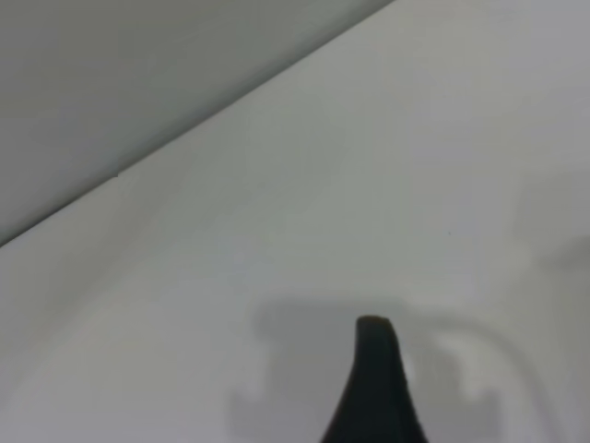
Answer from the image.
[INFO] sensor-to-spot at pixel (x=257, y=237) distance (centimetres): 37.8
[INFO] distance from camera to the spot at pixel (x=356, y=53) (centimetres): 40.3
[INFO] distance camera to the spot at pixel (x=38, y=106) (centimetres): 33.0
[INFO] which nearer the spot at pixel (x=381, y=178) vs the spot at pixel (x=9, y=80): spot at pixel (x=9, y=80)
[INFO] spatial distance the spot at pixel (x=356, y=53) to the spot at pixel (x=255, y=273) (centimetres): 17.1
